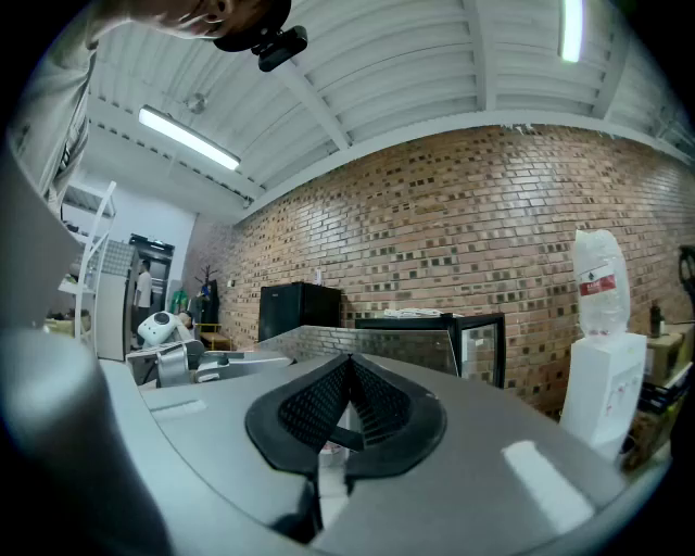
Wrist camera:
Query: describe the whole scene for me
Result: A wide fisheye view of an indoor workspace with a brick wall and a white ribbed ceiling with tube lights. A black gripper is in the foreground over a grey surface, with a white water dispenser on the right and a black fridge-like box near the wall. Part of a person shows at the top left, and someone else stands in the background by a doorway.
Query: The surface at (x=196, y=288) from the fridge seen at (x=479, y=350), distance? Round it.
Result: ~4.3 meters
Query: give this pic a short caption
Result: Fisheye gripper view of a brick-walled workspace
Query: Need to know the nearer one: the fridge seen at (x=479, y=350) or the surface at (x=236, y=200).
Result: the fridge seen at (x=479, y=350)
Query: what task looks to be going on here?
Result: Unclear, maybe testing or demonstrating a gripper
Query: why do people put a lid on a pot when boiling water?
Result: It traps heat, so the water boils faster and uses less energy.
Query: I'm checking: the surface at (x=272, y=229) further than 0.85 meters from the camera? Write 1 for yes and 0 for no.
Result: 1
